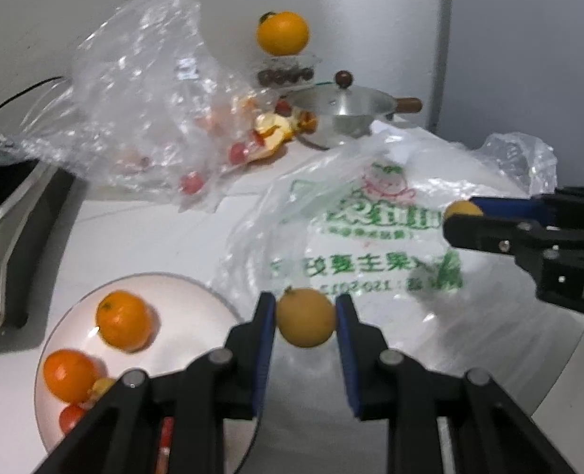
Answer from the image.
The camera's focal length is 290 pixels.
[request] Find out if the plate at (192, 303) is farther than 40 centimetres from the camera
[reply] no
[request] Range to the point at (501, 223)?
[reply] approximately 11.0 centimetres
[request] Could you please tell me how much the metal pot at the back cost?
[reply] I'm sorry, but I can't tell what the pot cost from a photo.
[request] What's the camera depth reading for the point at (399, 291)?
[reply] approximately 22.5 centimetres
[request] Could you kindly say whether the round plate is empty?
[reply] No, there are several round, fruit-like items on the plate.
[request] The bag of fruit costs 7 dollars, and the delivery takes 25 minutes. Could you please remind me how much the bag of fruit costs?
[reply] The bag of fruit costs 7 dollars.
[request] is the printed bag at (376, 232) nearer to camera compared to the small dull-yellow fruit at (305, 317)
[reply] no
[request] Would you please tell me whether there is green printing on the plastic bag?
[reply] Yes, the plastic bag has green printing on it.
